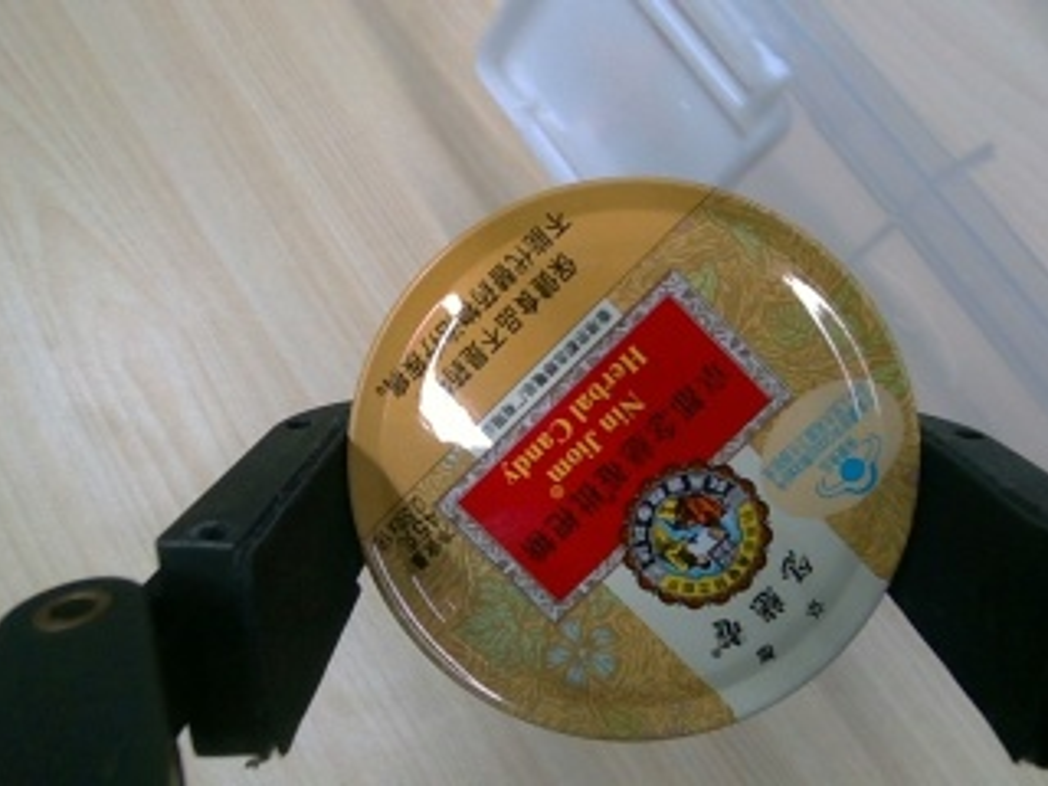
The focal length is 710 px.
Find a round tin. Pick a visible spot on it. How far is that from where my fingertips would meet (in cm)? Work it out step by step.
Where the fingertips would meet: pixel (605, 434), depth ≈ 11.2 cm
Round tin: pixel (633, 450), depth ≈ 8.2 cm
Forward = object depth - fingertip depth = 8.2 - 11.2 = -3.0 cm
Right of the fingertips ≈ 0.1 cm
Down from the fingertips ≈ 0.0 cm
Distance = √(forward² + right² + down²) = √((-3.0)² + 0.1² + 0.0²) = 3.0 cm
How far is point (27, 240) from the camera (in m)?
0.218
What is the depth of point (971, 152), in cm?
23.1
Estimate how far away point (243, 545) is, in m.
0.065
